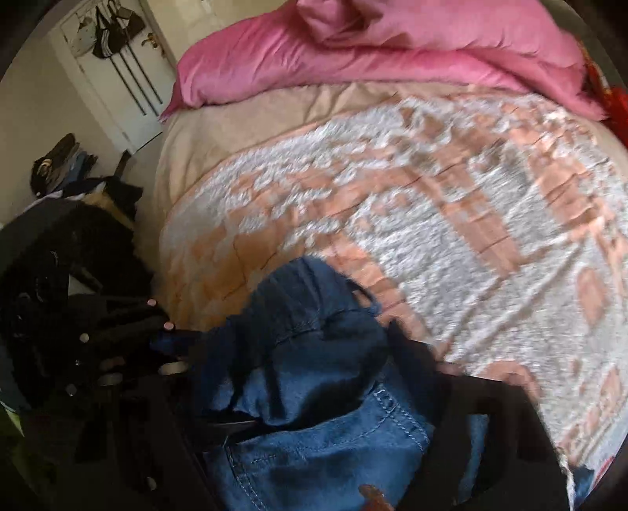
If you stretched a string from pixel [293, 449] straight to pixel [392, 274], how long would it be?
roughly 4.5in
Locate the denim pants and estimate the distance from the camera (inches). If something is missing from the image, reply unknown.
[314, 393], 3.2in
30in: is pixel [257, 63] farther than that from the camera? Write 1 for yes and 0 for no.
0
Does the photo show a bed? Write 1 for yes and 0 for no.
1
